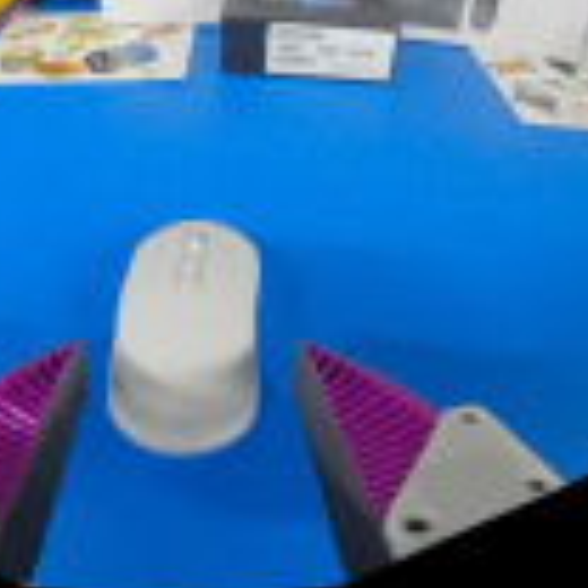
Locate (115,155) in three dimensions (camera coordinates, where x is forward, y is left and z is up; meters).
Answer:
(0.295, 0.114, 0.088)

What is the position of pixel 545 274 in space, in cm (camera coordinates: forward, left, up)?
(27.3, -15.4, 0.1)

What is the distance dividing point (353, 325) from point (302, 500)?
0.09 m

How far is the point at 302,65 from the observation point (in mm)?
359

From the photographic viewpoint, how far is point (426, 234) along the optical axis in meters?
0.28

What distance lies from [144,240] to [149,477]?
130 millimetres

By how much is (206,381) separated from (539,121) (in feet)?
1.15

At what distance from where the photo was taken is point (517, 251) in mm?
282

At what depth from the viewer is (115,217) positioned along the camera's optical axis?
26.5 cm

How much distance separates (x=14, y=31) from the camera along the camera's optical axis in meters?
0.39

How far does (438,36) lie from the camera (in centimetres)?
43.0

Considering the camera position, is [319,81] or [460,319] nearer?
[460,319]

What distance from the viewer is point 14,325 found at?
0.22 m

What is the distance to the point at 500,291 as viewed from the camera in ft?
0.87

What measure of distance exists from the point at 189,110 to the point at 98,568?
30.0 cm

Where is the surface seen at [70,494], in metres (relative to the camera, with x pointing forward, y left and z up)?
(0.177, 0.083, -0.088)

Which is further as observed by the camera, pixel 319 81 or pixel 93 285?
pixel 319 81

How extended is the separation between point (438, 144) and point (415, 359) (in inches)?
6.87

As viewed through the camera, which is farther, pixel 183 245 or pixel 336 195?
pixel 336 195

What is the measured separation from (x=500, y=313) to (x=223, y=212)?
16.7cm

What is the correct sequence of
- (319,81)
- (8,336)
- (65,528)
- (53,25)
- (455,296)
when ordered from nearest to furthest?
(65,528)
(8,336)
(455,296)
(319,81)
(53,25)

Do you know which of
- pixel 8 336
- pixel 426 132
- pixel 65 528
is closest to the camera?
pixel 65 528

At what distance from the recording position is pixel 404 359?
9.25 inches
